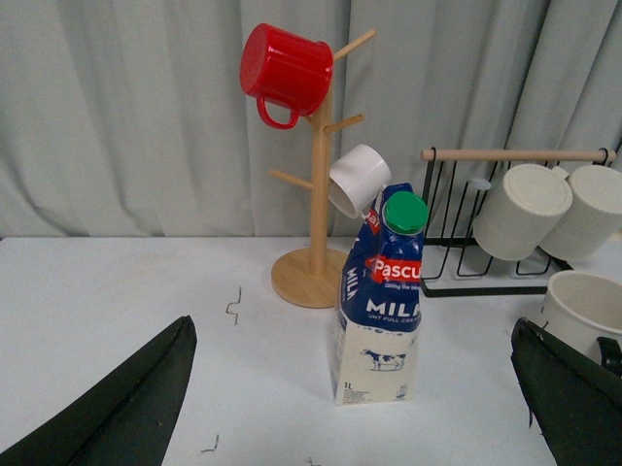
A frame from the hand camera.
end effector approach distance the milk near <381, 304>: 15 centimeters
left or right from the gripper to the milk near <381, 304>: right
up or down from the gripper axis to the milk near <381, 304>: down
